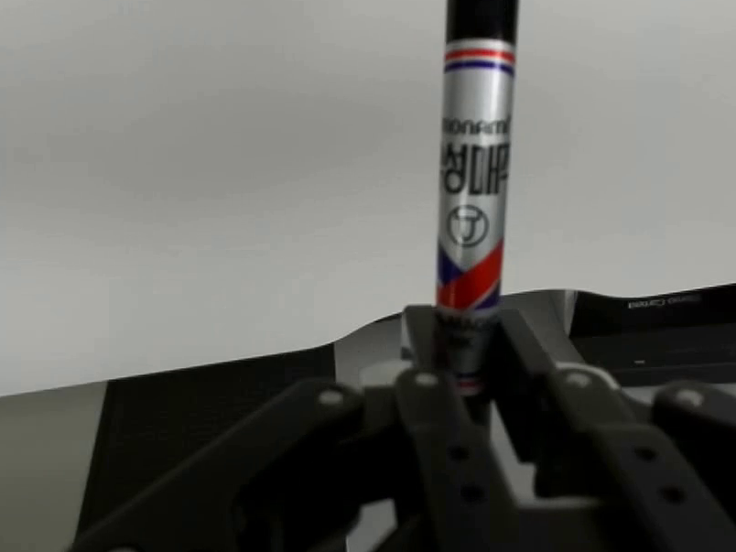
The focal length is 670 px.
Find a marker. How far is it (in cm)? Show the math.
Location: (475, 233)
Edge pixels: (439, 166), (509, 170)
Size in the image = √((509 - 439)² + (170 - 166)²) = 70 px
Physical size ≈ 1.5 cm
Distance from the camera = focal length · physical size / size in the image = 670 · 1.5 / 70 = 14.4 cm
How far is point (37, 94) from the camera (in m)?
0.38
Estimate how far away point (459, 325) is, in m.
0.16
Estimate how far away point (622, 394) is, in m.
0.13
